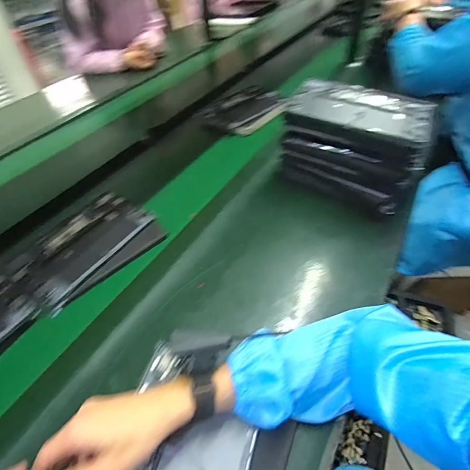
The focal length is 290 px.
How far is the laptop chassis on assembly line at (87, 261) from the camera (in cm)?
58.0
